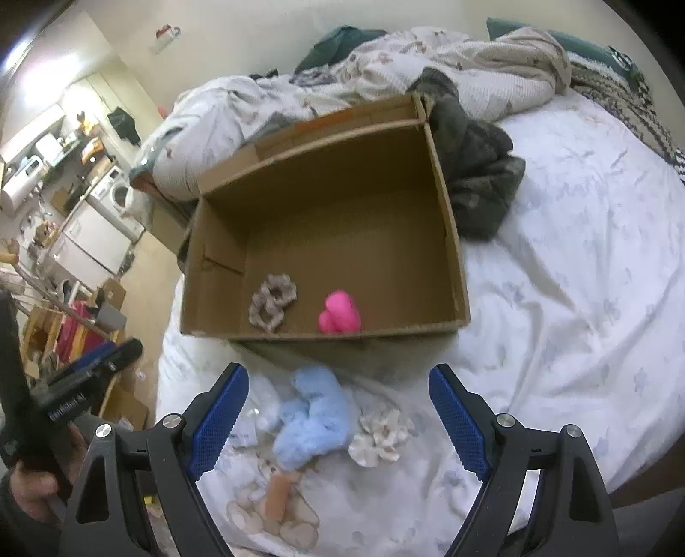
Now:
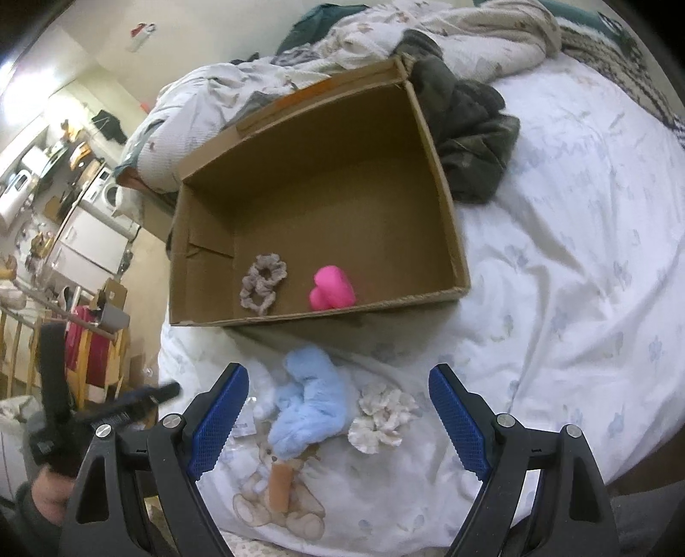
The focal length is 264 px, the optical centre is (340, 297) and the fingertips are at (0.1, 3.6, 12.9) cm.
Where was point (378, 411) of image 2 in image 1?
[378, 429]
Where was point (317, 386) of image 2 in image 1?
[324, 403]
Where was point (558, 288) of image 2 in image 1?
[550, 324]
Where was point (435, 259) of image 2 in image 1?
[438, 292]
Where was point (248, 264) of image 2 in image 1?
[259, 282]
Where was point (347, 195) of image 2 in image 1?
[359, 226]
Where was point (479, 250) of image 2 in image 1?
[479, 285]
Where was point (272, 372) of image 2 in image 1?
[276, 387]
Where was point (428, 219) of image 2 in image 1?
[434, 254]
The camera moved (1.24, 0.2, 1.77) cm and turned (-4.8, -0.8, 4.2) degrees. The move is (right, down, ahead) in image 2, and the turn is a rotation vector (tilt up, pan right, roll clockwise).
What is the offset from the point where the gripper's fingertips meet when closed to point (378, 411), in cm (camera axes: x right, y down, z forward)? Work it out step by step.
Match in image 1: (378, 429)
Lens distortion: too large to triangulate
Estimated depth ≈ 18.8 cm
Right of the camera ≈ 2.9 cm
Down from the camera ≈ 8.8 cm
Offset = (right, down, depth) − fingertips = (2.9, 8.8, 18.8) − (0.1, 3.6, 12.9) = (2.8, 5.2, 5.9) cm
Between the fingers? no
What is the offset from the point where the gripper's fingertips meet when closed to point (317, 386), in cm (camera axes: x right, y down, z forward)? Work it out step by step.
Match in image 1: (324, 403)
Lens distortion: small
Without the rotation = (324, 403) rotated by (4.8, 0.8, -4.2) degrees = (335, 379)
Parallax in x = 335 − 317 = 18 px
Pixels from centre = 335 − 340 = -5 px
Depth = (focal length × move right − pixels from centre × move ahead) / parallax = (264 × 1.24 − (-5) × 1.77) / 18 = (327.36 − (-8.85)) / 18 = 336.21 / 18 = 18.7 cm
Right of the camera ≈ -1.7 cm
Down from the camera ≈ 6.6 cm
Offset = (right, down, depth) − fingertips = (-1.7, 6.6, 18.7) − (0.1, 3.6, 12.9) = (-1.8, 3.0, 5.8) cm
Between the fingers? no
